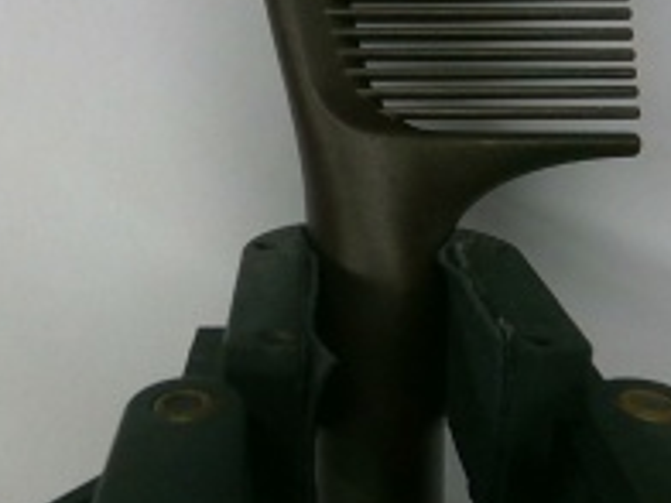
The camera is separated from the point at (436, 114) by 3.3 inches.
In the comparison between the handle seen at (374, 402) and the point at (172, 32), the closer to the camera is the handle seen at (374, 402).
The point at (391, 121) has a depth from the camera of 3.2 inches.
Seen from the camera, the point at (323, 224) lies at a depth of 3.3 inches.
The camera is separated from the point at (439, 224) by 3.3 inches.
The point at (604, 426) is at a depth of 2.5 inches.
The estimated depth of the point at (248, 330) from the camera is 2.8 inches.
